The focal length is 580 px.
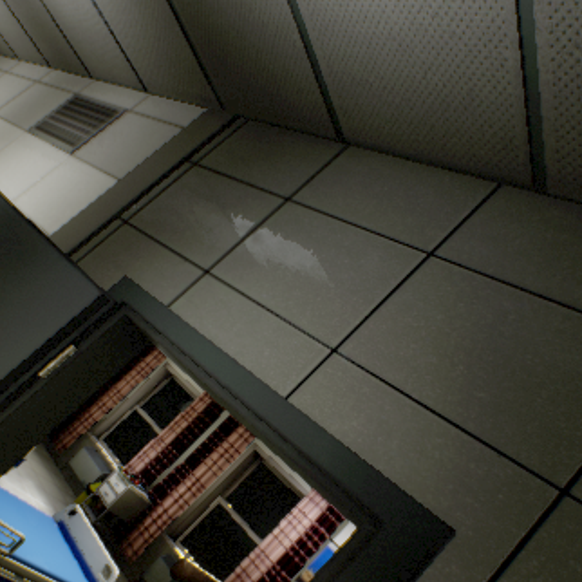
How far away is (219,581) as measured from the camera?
6.37m

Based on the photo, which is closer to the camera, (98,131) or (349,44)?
(349,44)

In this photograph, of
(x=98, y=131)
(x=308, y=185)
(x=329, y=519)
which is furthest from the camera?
(x=329, y=519)

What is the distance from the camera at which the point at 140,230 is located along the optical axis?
293 centimetres

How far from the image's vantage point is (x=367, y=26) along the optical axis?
2.11 m

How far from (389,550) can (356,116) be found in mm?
1781

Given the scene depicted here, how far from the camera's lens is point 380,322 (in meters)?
1.89

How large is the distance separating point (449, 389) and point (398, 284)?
1.58 ft

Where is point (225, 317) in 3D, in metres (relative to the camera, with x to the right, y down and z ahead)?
(-0.25, 0.11, 2.22)

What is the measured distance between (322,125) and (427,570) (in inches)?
80.1

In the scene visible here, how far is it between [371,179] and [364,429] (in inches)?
47.4

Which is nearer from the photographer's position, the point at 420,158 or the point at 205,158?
the point at 420,158

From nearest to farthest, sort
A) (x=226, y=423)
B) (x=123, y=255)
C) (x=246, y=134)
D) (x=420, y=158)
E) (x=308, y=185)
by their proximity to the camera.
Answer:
1. (x=420, y=158)
2. (x=308, y=185)
3. (x=123, y=255)
4. (x=246, y=134)
5. (x=226, y=423)

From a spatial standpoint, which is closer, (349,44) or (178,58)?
(349,44)

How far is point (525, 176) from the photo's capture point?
2001 millimetres

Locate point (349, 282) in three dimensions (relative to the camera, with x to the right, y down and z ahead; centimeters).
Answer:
(21, -2, 208)

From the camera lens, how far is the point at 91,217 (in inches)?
125

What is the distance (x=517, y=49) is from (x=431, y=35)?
312mm

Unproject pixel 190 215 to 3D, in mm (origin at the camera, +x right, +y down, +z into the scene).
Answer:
(-479, -342, 2839)

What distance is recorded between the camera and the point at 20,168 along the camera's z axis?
165 inches

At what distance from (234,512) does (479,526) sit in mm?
6765

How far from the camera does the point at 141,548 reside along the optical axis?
24.1 ft

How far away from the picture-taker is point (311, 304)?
208 centimetres
